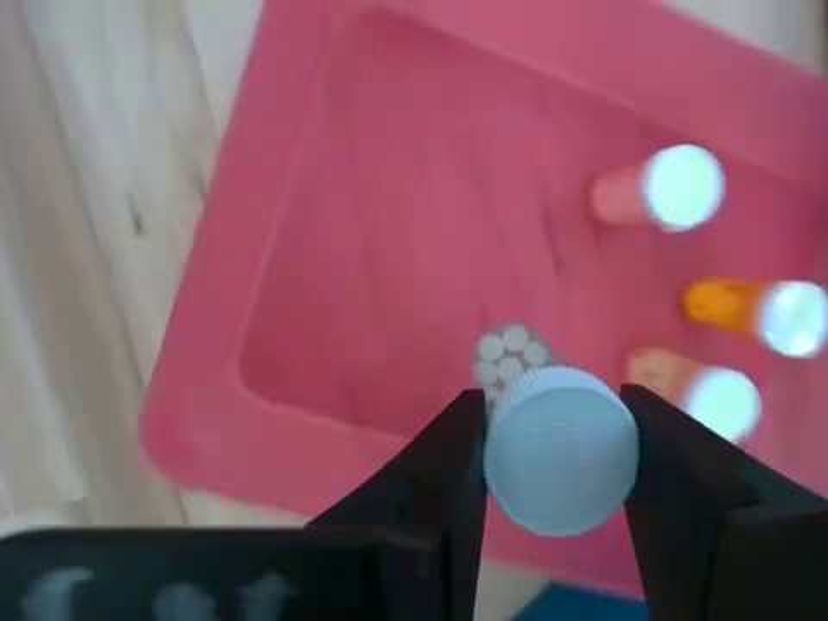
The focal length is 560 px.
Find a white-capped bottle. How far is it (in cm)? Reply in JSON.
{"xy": [559, 452], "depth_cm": 9.1}
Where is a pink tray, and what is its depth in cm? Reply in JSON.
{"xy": [356, 242], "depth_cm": 23.6}
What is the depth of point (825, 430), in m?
0.244
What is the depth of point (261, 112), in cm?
22.4
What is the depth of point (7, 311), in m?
0.214
